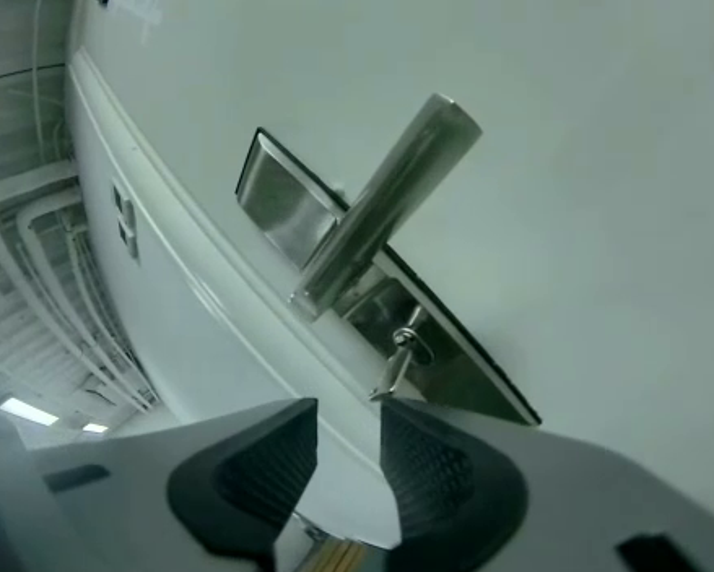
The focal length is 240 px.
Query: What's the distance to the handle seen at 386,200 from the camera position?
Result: 8.5 centimeters
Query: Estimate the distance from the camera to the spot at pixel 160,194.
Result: 27.0 centimeters
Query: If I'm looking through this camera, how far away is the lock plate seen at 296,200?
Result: 17.0 centimeters
